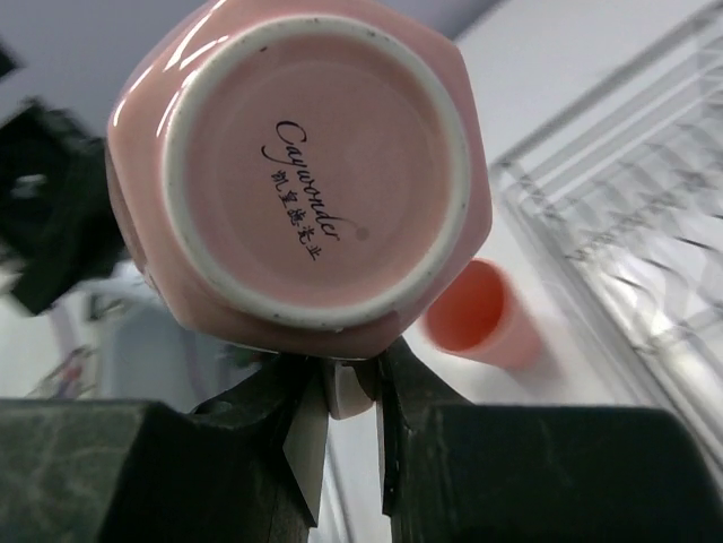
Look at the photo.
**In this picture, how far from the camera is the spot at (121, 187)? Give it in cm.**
8.3 centimetres.

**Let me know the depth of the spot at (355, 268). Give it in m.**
0.093 metres.

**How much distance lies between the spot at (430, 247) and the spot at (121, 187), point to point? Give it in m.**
0.061 metres.

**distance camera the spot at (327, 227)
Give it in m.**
0.090 metres.

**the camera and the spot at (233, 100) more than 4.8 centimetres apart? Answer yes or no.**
Yes.

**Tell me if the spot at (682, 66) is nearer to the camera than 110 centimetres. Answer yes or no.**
Yes.

